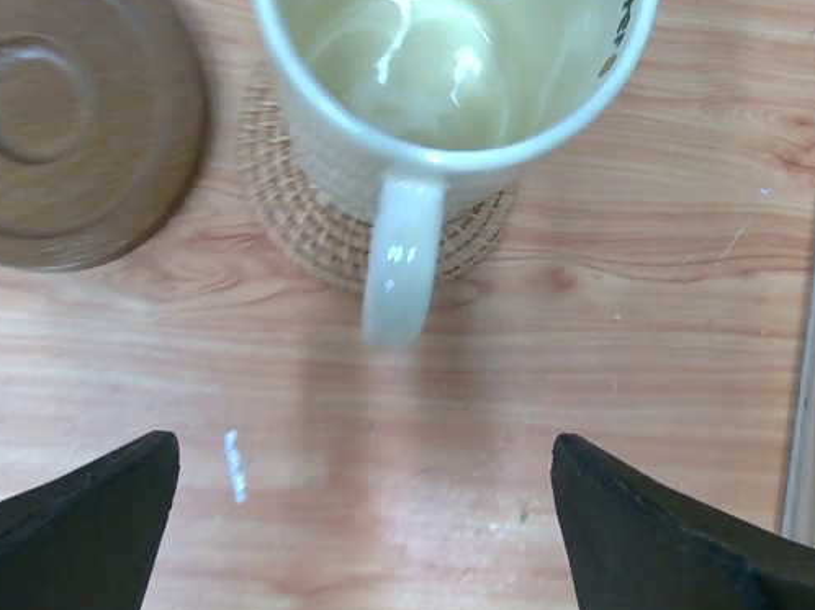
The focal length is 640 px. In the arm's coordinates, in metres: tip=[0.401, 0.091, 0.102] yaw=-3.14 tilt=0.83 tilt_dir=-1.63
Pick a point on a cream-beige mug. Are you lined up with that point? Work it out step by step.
Cream-beige mug: at (424, 85)
Spot straight below the gripper: (355, 412)
Gap right in the picture ≈ 0.023 m
Gap up in the picture ≈ 0.113 m
Picture right, in the arm's axes = (cos(yaw), sin(yaw)) = (cos(-3.14), sin(-3.14)) = (-1.000, -0.002)
Picture up, in the arm's axes = (-sin(yaw), cos(yaw)) = (0.002, -1.000)
Move = gap right × picture right + gap up × picture up = 0.023 × (-1.000, -0.002) + 0.113 × (0.002, -1.000) = (-0.023, -0.113) m
Target = tip + move = (0.401, 0.091) + (-0.023, -0.113) = (0.378, -0.022) m
Distance to move = √((-0.023)² + (-0.113)²) = 0.115 m
Lined up (within 0.02 m)? 0.115 ≥ 0.02, so no
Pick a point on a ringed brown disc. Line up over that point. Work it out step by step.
Ringed brown disc: at (40, 105)
Spot straight below the gripper: (355, 412)
Gap right in the picture ≈ -0.104 m
Gap up in the picture ≈ 0.103 m
Picture right, in the arm's axes = (cos(yaw), sin(yaw)) = (cos(-3.14), sin(-3.14)) = (-1.000, -0.002)
Picture up, in the arm's axes = (-sin(yaw), cos(yaw)) = (0.002, -1.000)
Move = gap right × picture right + gap up × picture up = -0.104 × (-1.000, -0.002) + 0.103 × (0.002, -1.000) = (0.104, -0.103) m
Target = tip + move = (0.401, 0.091) + (0.104, -0.103) = (0.505, -0.012) m
Distance to move = √(0.104² + (-0.103)²) = 0.146 m
Lined up already (within 0.02 m)? 0.146 ≥ 0.02, so no
